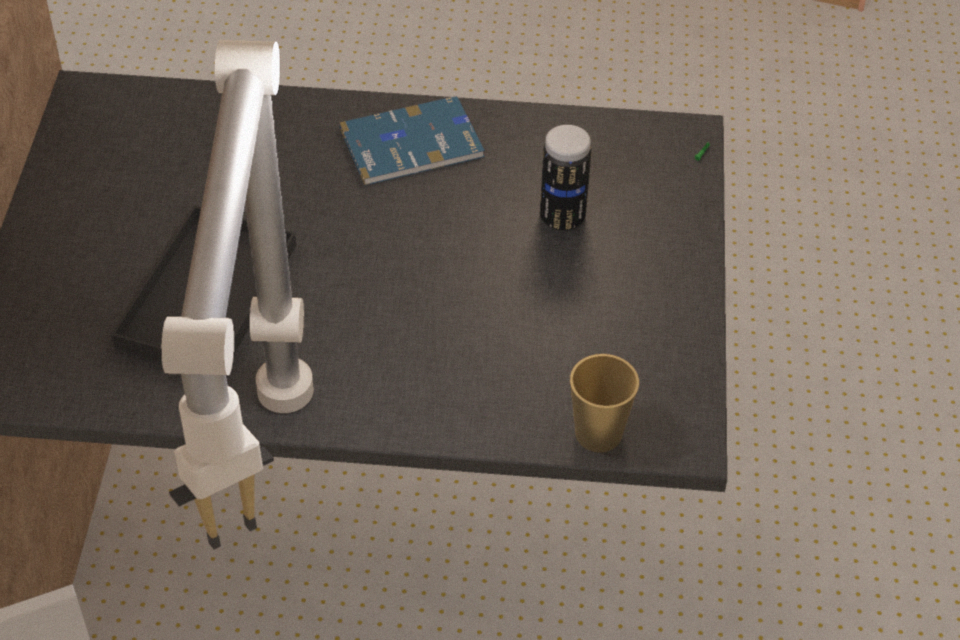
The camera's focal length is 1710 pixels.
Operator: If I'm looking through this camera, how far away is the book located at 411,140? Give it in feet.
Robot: 8.2 ft
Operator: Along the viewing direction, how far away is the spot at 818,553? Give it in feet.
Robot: 9.7 ft
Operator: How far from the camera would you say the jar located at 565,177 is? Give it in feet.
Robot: 7.6 ft
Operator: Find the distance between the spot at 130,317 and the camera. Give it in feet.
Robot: 7.5 ft
